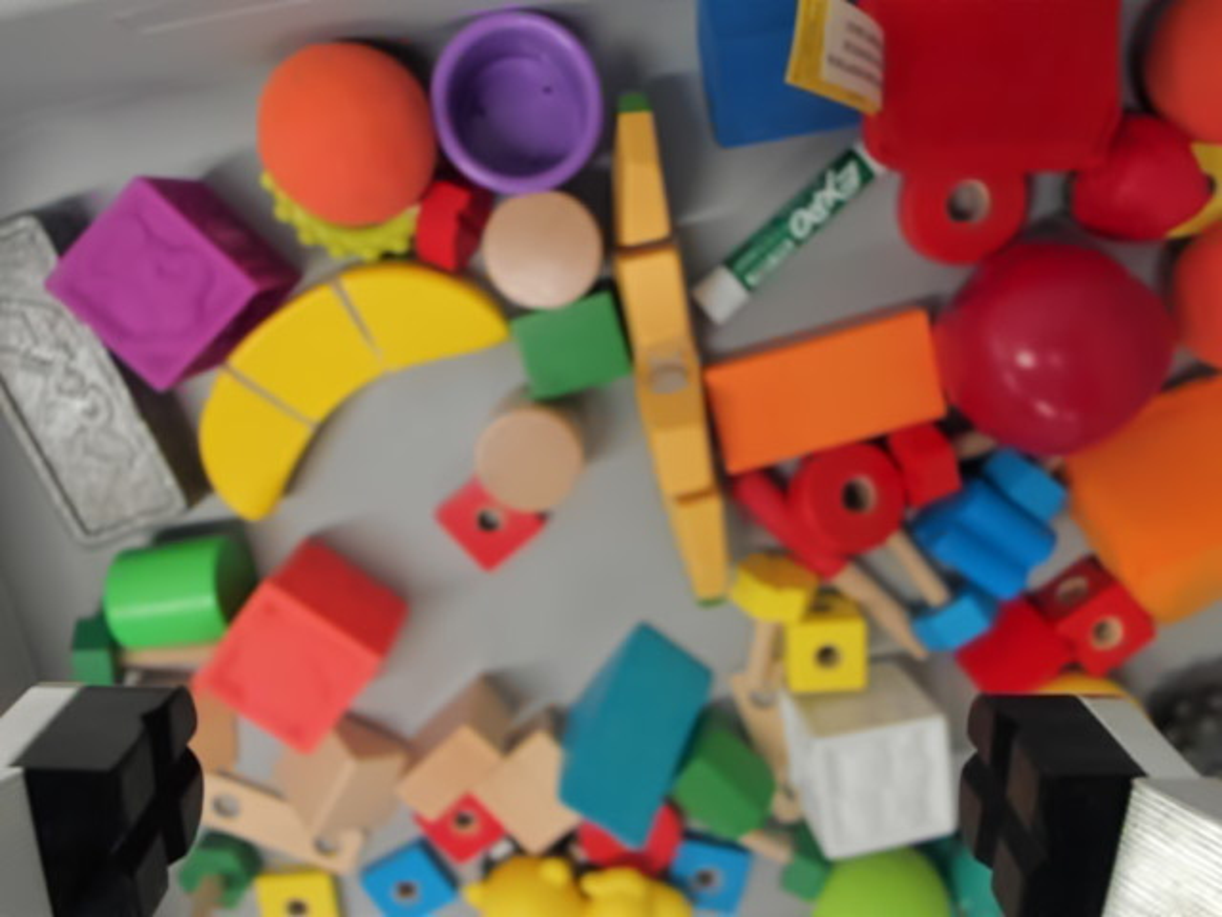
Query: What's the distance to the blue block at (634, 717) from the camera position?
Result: 16.5 inches.
